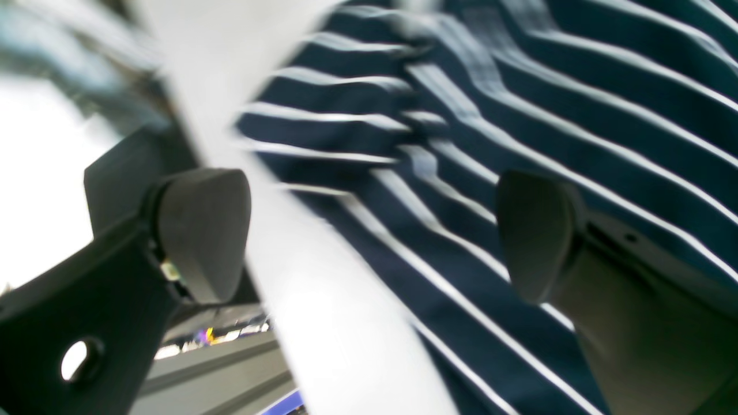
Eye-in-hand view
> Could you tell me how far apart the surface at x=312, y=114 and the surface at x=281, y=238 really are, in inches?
3.9 in.
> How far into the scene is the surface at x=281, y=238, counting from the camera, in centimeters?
24.1 cm.
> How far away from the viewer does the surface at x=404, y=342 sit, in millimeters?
206 mm.
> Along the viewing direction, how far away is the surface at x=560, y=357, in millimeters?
179 mm.
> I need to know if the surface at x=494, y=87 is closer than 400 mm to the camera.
Yes.
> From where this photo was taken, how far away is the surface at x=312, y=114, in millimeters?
251 mm.
